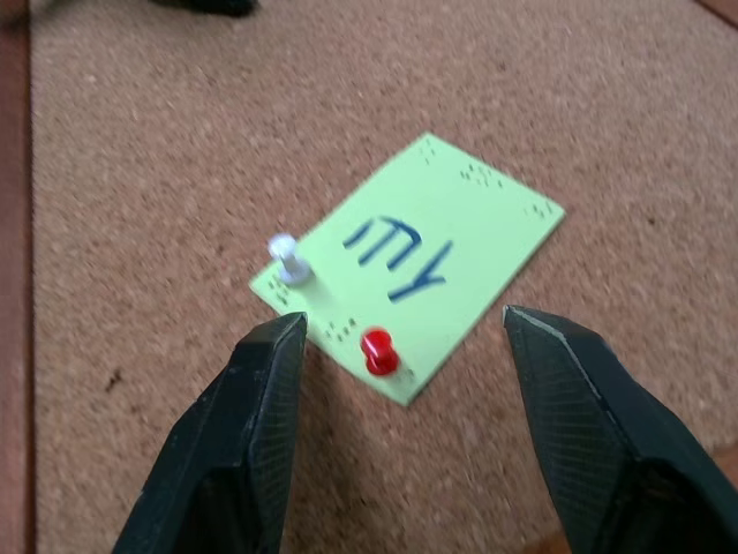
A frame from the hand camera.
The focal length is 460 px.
**How much further from the lens than the red pushpin seen at [378, 347] is the green note seen at [406, 275]? Reply in plain English.**
About 24mm.

**How much further from the lens than the point at [408, 289] is the point at [95, 176]? Reply in plain English.**
About 21mm.

**Let me check the distance from the red pushpin seen at [378, 347] to the green note seen at [406, 275]. Reply in plain English.**
roughly 30mm

**Check: the point at [247, 236] nearer than 79mm to camera?**
Nope.

